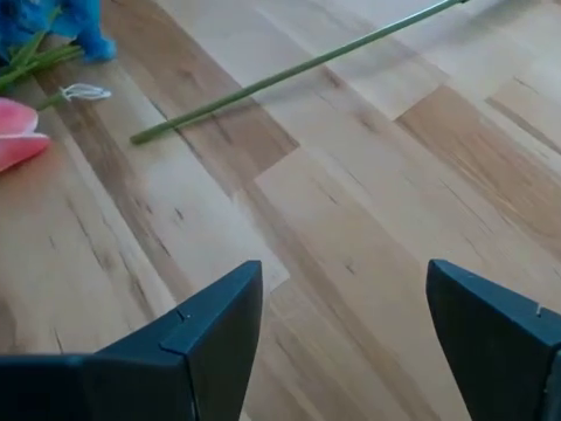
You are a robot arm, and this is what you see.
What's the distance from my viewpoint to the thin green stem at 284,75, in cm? The camera is 21.0 cm from the thin green stem at 284,75.
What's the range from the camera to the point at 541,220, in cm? 15.4 cm, roughly.
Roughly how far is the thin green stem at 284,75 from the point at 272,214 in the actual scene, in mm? 85 mm or so.
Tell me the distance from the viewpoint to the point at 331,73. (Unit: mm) Somewhere near 208 mm.
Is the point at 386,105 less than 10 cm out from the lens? Nope
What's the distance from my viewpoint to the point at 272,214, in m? I'd estimate 0.173 m.
